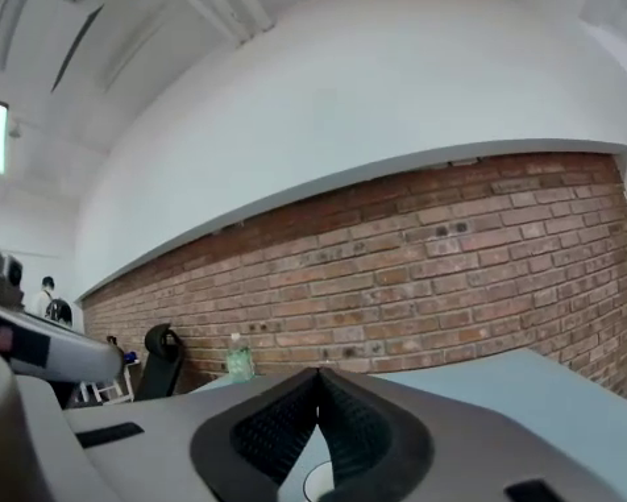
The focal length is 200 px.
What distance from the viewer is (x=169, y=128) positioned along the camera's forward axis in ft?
3.777

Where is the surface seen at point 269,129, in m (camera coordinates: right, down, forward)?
(-0.182, -0.506, 0.763)

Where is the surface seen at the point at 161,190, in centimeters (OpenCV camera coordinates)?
(-90.3, -37.7, 101.4)

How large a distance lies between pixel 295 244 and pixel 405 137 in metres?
0.545

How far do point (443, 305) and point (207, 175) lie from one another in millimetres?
1100

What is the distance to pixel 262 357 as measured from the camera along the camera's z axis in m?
0.770

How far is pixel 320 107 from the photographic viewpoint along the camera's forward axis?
694 millimetres

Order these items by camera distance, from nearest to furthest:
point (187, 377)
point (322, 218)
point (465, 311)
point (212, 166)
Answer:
point (465, 311) → point (322, 218) → point (212, 166) → point (187, 377)

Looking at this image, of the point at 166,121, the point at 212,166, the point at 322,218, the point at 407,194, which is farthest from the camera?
the point at 166,121

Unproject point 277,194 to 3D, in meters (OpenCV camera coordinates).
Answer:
(-0.130, -0.205, 0.706)

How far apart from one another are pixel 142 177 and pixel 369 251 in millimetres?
1619

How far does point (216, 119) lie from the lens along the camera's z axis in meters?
0.925

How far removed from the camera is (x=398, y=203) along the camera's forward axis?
2.224 ft

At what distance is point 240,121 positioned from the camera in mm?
843

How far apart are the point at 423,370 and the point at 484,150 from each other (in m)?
0.773

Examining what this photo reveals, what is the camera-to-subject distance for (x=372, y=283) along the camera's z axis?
2.179 feet

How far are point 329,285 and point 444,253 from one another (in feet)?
1.362

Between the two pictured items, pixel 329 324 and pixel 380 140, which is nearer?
pixel 380 140

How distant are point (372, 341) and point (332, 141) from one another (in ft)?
2.313

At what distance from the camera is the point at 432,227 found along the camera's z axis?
0.624 metres

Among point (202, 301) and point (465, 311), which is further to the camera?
point (202, 301)

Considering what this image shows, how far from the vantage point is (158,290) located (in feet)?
3.651

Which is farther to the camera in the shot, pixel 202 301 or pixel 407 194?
pixel 202 301
